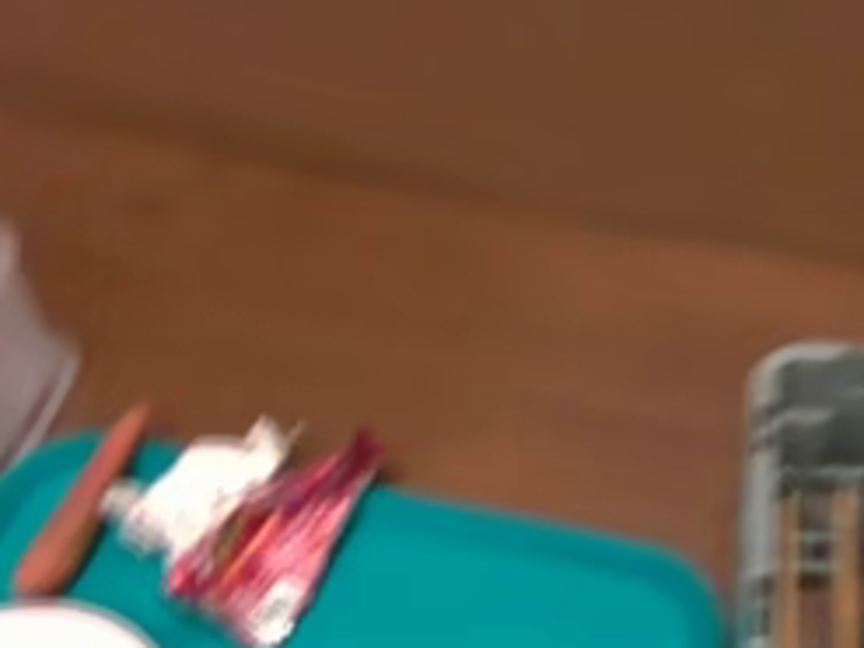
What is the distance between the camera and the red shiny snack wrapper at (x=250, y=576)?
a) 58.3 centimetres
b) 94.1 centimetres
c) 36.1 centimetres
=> a) 58.3 centimetres
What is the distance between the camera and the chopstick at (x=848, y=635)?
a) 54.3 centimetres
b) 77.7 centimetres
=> a) 54.3 centimetres
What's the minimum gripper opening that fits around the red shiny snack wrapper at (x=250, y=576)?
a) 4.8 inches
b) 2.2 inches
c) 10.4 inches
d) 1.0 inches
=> b) 2.2 inches
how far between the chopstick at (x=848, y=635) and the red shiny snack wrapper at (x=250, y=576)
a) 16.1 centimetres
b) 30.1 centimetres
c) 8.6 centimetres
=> b) 30.1 centimetres
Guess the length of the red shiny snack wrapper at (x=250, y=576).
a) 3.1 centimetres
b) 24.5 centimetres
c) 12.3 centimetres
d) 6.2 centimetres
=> c) 12.3 centimetres
